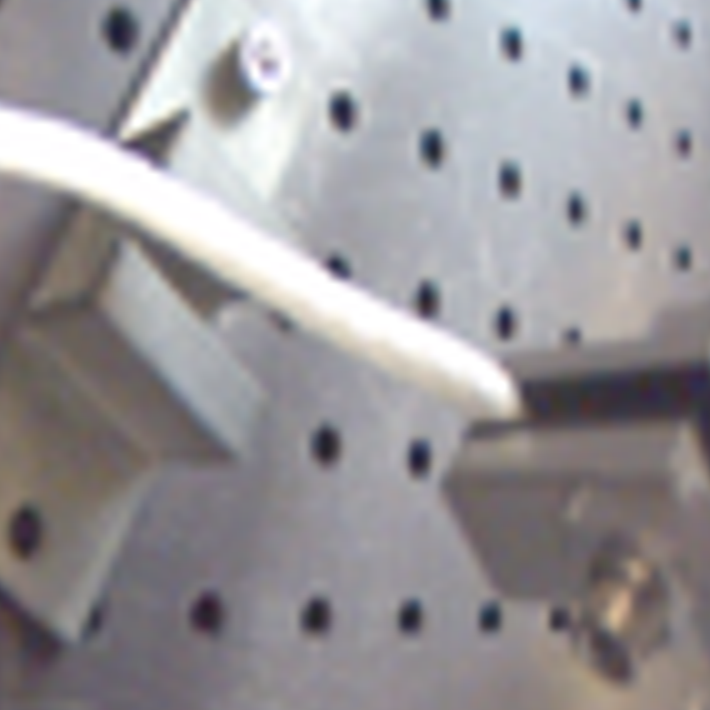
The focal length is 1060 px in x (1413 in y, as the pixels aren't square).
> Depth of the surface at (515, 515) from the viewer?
That's 12.5 cm.
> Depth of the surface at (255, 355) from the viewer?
That's 19.2 cm.
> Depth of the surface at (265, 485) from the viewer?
That's 19.2 cm.
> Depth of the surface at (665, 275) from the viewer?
That's 28.2 cm.
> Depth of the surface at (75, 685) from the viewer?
That's 16.5 cm.
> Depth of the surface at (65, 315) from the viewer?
That's 14.9 cm.
